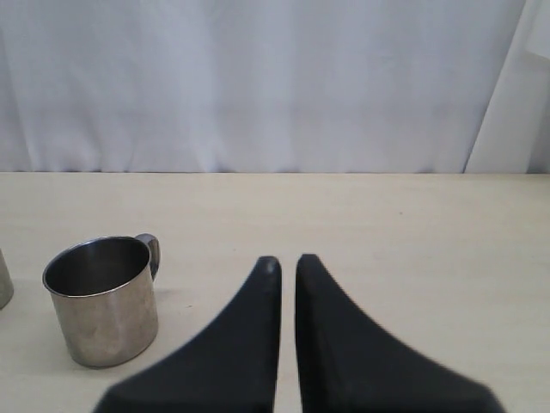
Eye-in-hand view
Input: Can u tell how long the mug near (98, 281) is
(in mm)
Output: 111 millimeters or so.
